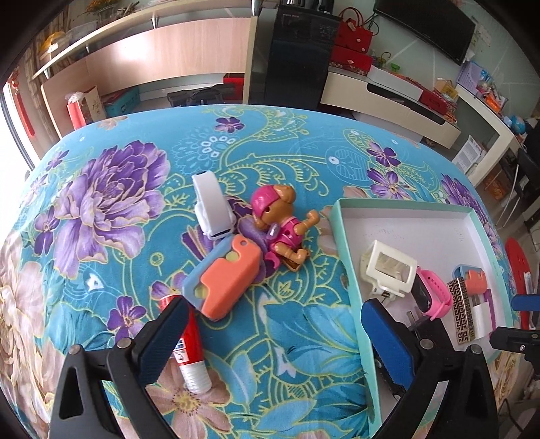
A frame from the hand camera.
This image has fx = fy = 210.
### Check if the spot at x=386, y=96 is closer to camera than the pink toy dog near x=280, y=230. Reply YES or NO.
NO

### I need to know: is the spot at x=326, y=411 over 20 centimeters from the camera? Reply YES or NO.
NO

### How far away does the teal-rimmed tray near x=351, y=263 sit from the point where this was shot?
15.6 centimeters

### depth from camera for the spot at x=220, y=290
14.5 centimeters

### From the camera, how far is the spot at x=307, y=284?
17.7 centimeters

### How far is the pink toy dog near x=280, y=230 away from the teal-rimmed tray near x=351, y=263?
6.5 centimeters

